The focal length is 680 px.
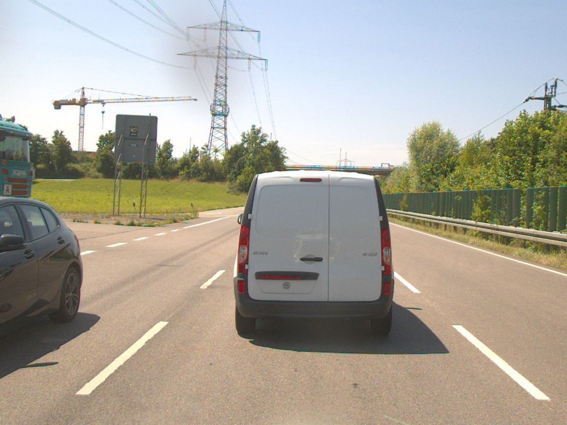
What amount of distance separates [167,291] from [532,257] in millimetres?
11222

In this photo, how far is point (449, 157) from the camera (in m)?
50.8

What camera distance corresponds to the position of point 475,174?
1471 inches

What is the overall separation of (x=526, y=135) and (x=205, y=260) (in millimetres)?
17775

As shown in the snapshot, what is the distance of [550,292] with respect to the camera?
11.2 meters

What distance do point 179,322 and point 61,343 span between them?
1583mm

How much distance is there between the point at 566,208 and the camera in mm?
18056

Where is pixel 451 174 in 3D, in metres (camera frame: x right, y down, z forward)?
(10.81, -2.31, 43.00)

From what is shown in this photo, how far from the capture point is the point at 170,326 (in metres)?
8.03

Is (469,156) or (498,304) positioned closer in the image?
(498,304)

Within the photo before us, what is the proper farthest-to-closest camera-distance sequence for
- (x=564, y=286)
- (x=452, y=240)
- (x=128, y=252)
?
(x=452, y=240) → (x=128, y=252) → (x=564, y=286)

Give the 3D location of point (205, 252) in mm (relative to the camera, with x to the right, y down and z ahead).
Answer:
(-2051, 1008, 18210)

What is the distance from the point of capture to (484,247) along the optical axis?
2165cm

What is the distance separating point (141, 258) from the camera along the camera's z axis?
16.4 m

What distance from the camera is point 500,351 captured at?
6845 mm

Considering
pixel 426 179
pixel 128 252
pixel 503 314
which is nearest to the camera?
pixel 503 314

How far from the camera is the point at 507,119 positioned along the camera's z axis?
1216 inches

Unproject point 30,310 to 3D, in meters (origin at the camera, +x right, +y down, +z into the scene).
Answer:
(-2.51, 0.93, 6.95)

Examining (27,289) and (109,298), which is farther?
(109,298)

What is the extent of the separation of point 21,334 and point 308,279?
2.84 m

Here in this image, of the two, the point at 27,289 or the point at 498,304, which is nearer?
the point at 27,289

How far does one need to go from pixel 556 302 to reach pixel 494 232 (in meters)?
13.8

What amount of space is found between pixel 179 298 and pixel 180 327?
91.5 inches
